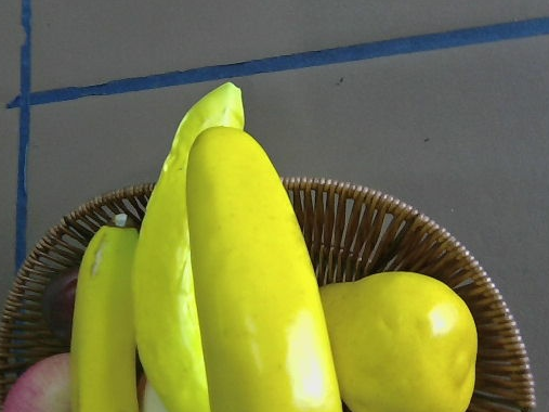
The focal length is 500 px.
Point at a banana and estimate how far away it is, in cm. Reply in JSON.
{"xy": [275, 402], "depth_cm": 11.9}
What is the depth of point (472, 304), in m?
0.252
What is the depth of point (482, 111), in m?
0.293
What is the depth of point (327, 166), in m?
0.318
